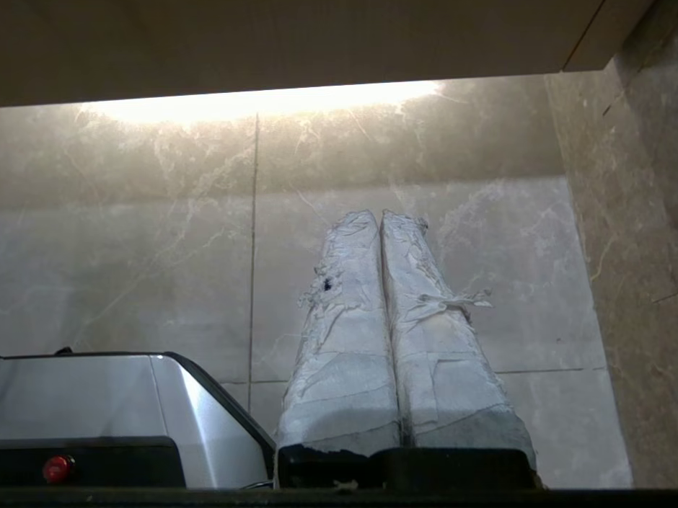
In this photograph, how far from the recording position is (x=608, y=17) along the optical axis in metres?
0.579

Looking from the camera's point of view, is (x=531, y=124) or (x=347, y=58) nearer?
(x=347, y=58)

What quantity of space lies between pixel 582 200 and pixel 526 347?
0.265m

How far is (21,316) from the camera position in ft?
2.617

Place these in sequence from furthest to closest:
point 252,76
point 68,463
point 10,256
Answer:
point 10,256 > point 252,76 > point 68,463

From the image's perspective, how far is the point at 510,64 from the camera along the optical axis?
65.1cm

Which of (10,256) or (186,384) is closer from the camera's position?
(186,384)

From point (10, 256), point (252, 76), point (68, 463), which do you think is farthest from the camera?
point (10, 256)

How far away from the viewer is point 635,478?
0.662 m

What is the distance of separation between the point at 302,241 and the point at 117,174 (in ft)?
1.276

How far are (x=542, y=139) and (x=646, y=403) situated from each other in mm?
480

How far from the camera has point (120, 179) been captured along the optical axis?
881mm

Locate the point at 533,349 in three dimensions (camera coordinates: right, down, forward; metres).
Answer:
(0.305, 0.150, 0.730)

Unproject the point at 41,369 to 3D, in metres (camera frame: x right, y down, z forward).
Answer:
(-0.336, 0.130, 0.518)

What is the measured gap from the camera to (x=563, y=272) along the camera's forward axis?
0.768m

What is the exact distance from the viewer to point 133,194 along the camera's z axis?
2.856 feet

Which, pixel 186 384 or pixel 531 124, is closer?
pixel 186 384

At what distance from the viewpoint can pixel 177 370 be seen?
0.517 metres

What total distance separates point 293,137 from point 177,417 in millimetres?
567

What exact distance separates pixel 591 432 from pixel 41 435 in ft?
2.384

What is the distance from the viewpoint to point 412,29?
587 mm

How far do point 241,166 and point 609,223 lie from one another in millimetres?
629

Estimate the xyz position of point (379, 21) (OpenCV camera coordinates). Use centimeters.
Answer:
(5.0, -28.7, 57.2)
